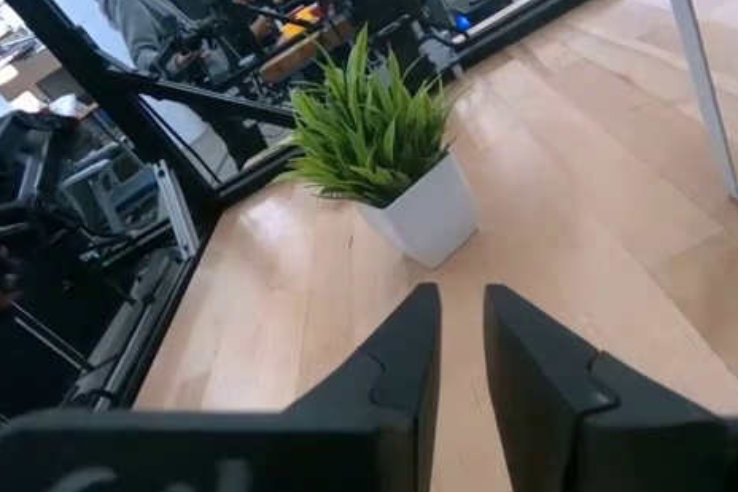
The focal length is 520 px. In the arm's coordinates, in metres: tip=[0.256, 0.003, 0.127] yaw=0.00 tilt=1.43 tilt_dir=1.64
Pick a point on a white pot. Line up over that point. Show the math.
White pot: pixel (430, 215)
Going straight down, the gripper lands: below the image
Offset right in the image ~ -0.053 m
Offset up in the image ~ 0.250 m
Image right, in the arm's axes = (cos(yaw), sin(yaw)) = (cos(0.00), sin(0.00)) = (1.000, 0.000)
Image up, in the arm's axes = (-sin(yaw), cos(yaw)) = (0.000, 1.000)
Move = offset right * image right + offset up * image up = -0.053 * (1.000, 0.000) + 0.250 * (0.000, 1.000) = (-0.053, 0.250) m
Goal = tip + move = (0.256, 0.003) + (-0.053, 0.250) = (0.203, 0.253) m
Length of the move = sqrt((-0.053)**2 + 0.250**2) = 0.256 m
Lined up to begin with (within 0.02 m)? 0.256 >= 0.02, so no
